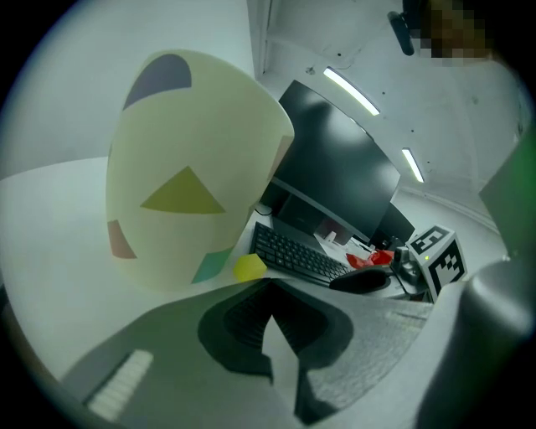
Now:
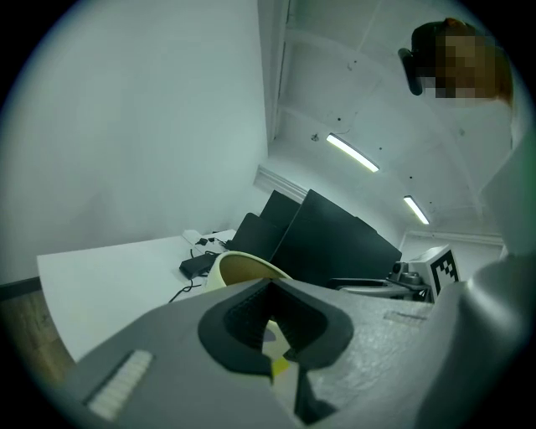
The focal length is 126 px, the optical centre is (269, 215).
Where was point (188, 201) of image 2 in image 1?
hidden
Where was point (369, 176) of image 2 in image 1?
[368, 118]
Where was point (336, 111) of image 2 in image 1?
[336, 45]
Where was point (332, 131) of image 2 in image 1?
[331, 64]
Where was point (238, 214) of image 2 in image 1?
hidden
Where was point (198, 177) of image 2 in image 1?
hidden
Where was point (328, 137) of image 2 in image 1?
[326, 71]
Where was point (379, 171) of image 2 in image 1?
[380, 115]
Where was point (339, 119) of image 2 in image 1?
[339, 54]
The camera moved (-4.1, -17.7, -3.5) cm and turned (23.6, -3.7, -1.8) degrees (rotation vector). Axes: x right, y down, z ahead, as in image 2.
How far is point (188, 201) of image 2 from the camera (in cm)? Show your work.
Match in image 1: hidden, so can't triangulate
Depth by eye ≈ 130.6 cm
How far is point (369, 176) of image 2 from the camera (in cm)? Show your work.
Match in image 1: (368, 118)
Lens distortion: too large to triangulate
Depth by eye ≈ 273.0 cm
